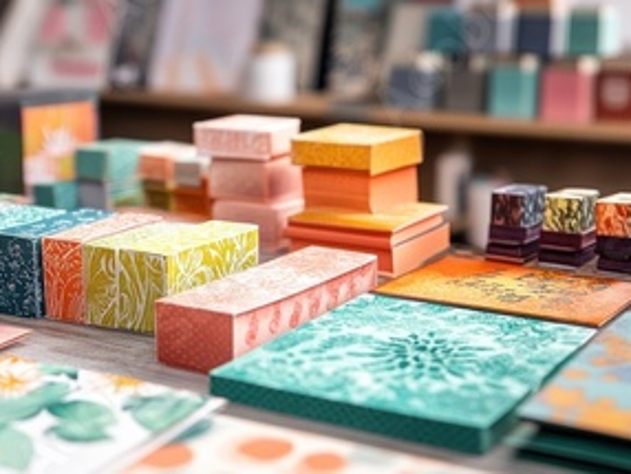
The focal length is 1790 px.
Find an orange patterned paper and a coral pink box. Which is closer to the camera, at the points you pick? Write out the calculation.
Orange patterned paper: at (517, 289), depth: about 105.4 cm
Coral pink box: at (259, 307), depth: about 94.9 cm
Depths: 94.9 < 105.4
Closer: coral pink box
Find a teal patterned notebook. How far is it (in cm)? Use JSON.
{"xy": [404, 371], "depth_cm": 89.8}
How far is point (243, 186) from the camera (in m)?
1.212
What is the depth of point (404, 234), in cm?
113.6
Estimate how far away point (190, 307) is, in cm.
94.5
